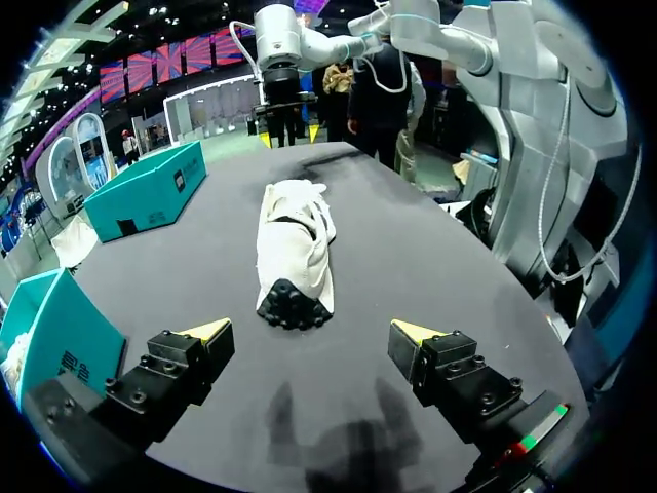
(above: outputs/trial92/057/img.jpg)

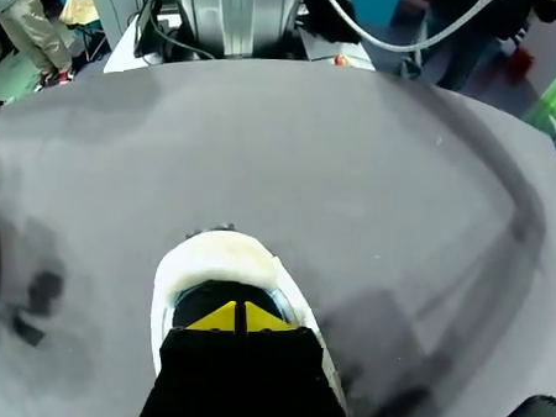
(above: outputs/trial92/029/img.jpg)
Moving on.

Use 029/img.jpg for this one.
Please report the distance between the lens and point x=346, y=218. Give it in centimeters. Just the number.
23.6
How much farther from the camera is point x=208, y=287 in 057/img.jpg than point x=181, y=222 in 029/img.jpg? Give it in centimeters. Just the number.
6.9
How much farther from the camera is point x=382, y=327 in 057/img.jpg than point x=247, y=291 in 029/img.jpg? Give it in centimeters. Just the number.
12.1
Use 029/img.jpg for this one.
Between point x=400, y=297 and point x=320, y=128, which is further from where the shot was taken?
point x=320, y=128
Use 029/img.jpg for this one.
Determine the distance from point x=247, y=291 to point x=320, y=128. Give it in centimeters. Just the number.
21.3
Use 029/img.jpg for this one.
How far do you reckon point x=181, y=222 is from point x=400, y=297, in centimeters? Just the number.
21.1
